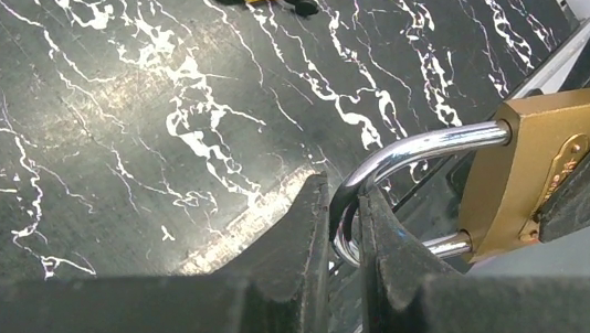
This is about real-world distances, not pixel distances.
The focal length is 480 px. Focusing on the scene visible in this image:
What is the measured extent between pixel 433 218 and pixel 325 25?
250 millimetres

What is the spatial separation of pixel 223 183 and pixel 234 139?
43 mm

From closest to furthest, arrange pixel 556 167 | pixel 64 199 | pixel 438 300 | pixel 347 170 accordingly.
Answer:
pixel 438 300 < pixel 556 167 < pixel 64 199 < pixel 347 170

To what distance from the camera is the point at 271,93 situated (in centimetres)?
47.8

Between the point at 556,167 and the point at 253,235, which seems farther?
the point at 253,235

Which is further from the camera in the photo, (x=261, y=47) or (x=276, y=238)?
(x=261, y=47)

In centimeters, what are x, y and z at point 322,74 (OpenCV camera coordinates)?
(2.9, -9.7, 49.8)

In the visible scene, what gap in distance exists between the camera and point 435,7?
0.554 m

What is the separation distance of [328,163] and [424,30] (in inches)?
8.08

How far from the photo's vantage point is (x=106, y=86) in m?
0.427

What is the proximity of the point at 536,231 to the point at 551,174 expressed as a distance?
0.026 metres

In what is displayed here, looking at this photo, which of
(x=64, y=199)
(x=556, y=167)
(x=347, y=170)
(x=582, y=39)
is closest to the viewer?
(x=556, y=167)

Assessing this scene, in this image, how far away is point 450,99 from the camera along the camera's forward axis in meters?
0.556

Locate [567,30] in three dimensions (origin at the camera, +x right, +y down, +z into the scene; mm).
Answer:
(395, -197, 637)

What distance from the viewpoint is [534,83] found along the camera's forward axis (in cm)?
60.3

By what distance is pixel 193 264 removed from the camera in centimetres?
44.7

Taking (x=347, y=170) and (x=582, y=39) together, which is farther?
(x=582, y=39)

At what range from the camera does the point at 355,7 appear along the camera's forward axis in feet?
1.691

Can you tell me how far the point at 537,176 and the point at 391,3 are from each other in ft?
1.422

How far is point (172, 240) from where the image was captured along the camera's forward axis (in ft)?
1.450

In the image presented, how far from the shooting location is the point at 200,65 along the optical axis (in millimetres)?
455

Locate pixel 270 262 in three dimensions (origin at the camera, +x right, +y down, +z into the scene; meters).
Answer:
(-0.004, 0.017, 0.086)

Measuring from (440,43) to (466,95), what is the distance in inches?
2.84
